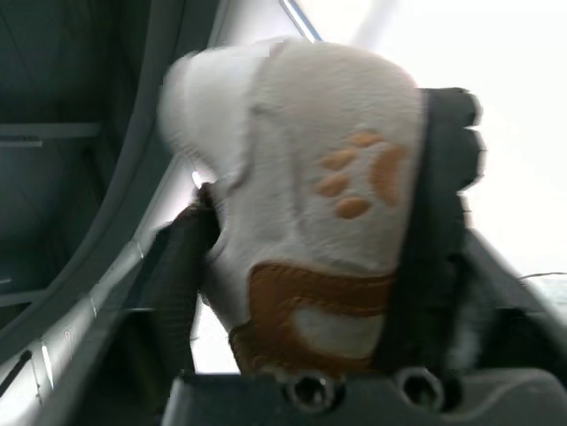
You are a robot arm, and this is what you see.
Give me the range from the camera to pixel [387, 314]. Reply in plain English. Pixel [387, 314] is at a depth of 72 millimeters.
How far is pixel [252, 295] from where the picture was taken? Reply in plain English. Measured from the camera, pixel [252, 295] is 78 millimeters away.
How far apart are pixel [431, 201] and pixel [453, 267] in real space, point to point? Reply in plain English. A string stretched from pixel [431, 201] to pixel [453, 267] would measure 15 millimeters.
